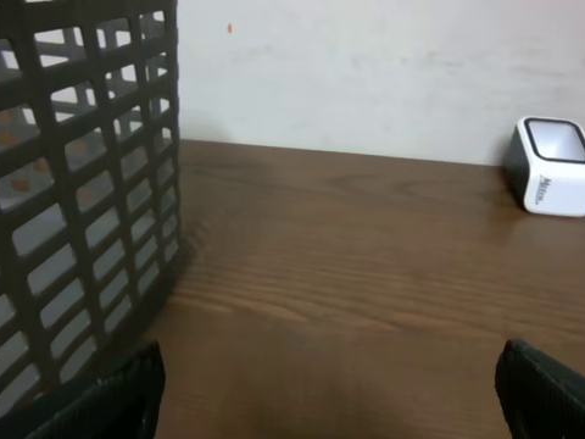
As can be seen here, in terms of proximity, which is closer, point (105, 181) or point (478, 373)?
point (105, 181)

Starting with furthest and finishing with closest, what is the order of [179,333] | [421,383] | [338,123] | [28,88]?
[338,123]
[179,333]
[421,383]
[28,88]

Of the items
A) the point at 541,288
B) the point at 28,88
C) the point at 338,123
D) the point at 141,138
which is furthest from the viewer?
the point at 338,123

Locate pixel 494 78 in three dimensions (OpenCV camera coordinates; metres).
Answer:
(0.276, -0.193, 0.516)

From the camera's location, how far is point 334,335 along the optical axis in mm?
310

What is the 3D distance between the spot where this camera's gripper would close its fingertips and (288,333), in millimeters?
225

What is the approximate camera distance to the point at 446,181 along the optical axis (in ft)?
1.75

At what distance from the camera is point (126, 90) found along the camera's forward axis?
217mm

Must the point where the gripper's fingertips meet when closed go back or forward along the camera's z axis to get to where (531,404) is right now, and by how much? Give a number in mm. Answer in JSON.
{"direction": "back", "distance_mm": 20}

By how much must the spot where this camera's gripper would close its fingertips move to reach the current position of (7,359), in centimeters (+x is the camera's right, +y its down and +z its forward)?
(-12.8, 2.6, 8.4)

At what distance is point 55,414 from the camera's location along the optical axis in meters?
0.07

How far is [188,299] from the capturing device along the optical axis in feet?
1.13

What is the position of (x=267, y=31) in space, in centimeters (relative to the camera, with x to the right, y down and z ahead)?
(-3.3, -25.4, 53.7)

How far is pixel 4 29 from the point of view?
14.4 cm

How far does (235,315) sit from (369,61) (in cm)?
38.9

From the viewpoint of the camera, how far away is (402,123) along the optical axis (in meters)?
0.57

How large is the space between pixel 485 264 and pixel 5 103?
0.39m

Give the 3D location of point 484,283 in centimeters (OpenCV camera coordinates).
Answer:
(18.2, 6.0, 35.8)

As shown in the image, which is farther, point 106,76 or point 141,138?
point 141,138

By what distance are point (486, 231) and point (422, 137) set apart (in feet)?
0.66

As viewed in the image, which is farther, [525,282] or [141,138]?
[525,282]

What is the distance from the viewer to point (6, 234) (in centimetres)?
16.2

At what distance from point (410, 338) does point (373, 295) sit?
0.05 meters

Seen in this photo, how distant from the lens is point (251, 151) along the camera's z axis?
0.60m

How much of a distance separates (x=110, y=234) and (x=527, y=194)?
445 millimetres

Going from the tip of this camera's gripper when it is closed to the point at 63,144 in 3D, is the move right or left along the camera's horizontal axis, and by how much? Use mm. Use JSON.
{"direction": "left", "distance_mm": 107}

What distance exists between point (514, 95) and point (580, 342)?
359 millimetres
